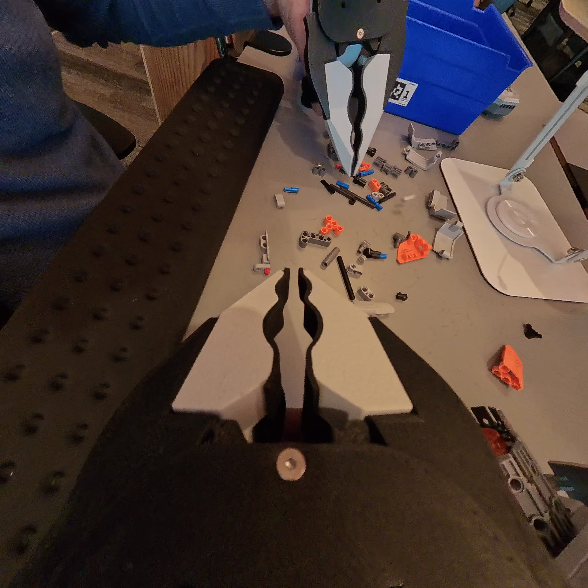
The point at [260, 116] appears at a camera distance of 29.0 cm.
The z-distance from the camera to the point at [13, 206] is 16.7 cm.
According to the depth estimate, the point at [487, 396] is 21.8 cm from the camera.
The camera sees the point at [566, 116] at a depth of 27.5 cm.
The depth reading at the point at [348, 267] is 24.2 cm.
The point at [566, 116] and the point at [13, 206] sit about 52.4 cm from each other.
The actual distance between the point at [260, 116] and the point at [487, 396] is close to 37.3 cm.
